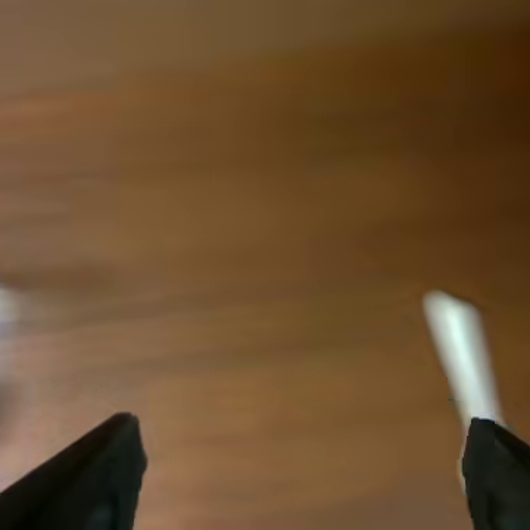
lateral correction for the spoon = Right.
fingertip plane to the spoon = 22.0 cm.
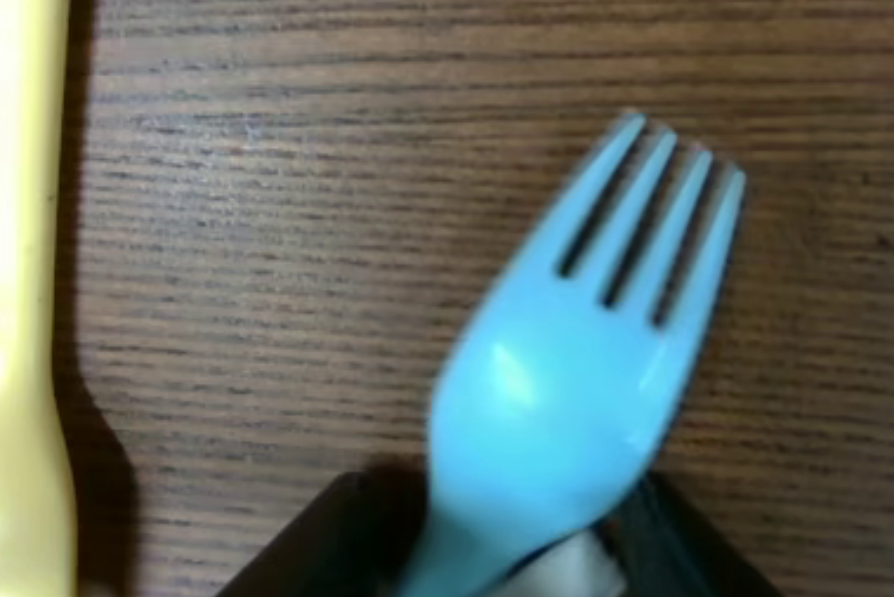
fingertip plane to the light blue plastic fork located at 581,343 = 0.7 cm.
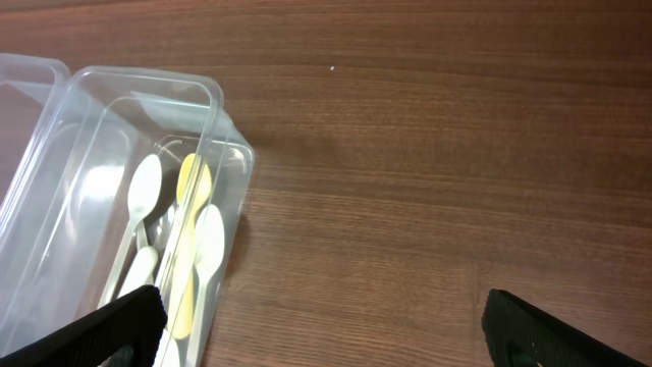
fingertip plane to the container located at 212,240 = 16.1 cm.
